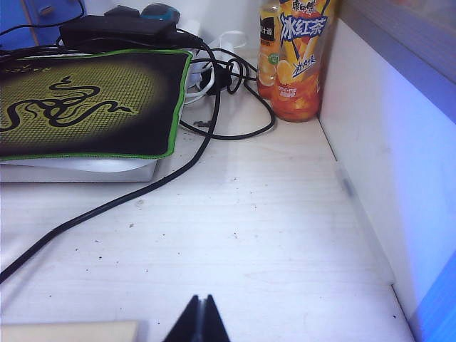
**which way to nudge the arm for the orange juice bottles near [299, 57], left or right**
Right.

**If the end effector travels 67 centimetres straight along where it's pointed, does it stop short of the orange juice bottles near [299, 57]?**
No.

